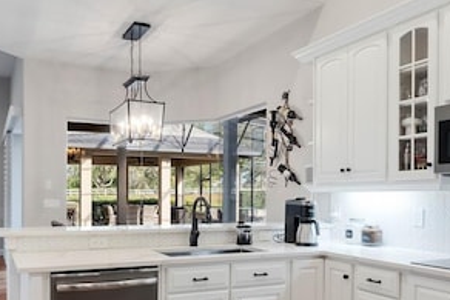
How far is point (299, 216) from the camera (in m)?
3.65
